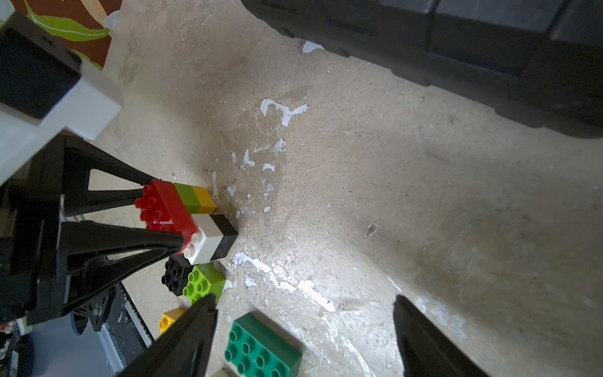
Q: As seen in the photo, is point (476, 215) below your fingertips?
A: no
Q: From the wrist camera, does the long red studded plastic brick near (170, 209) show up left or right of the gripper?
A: left
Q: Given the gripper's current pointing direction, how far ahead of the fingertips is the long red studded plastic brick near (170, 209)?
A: 9.8 cm
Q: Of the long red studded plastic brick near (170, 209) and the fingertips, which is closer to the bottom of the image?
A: the fingertips
